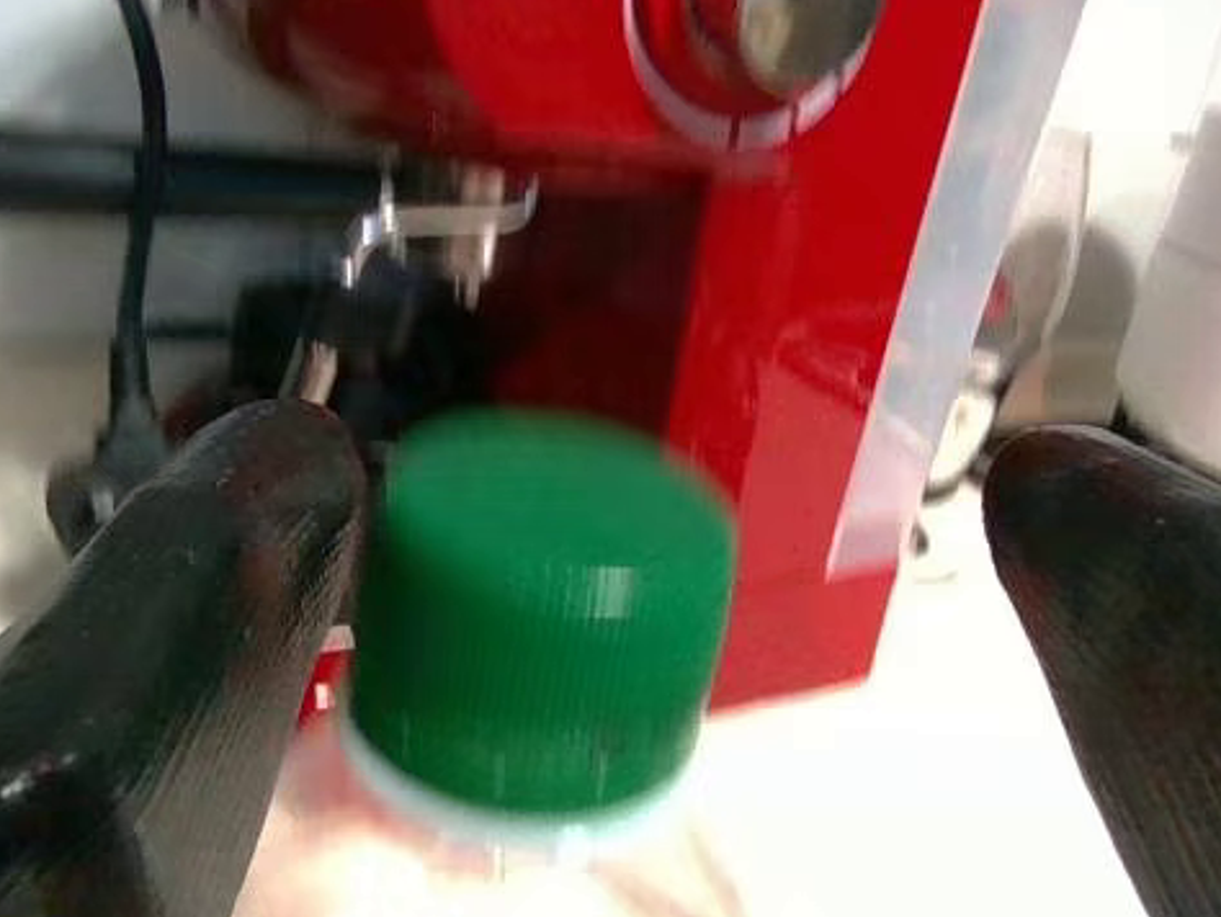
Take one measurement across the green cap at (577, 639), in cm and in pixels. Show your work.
Physical size ≈ 2.9 cm
Edges: (359, 601), (717, 664)
Size in the image = √((717 − 359)² + (664 − 601)²) = 364 px
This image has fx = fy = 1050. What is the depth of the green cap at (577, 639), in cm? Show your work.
Distance = focal length × physical size / size in the image = 1050 × 2.9 / 364 = 8.4 cm
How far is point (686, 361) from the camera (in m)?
0.289
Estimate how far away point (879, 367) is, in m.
0.313
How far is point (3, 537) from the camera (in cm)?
36.6
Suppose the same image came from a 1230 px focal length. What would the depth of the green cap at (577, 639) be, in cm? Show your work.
Distance = focal length × physical size / size in the image = 1230 × 2.9 / 364 = 9.8 cm
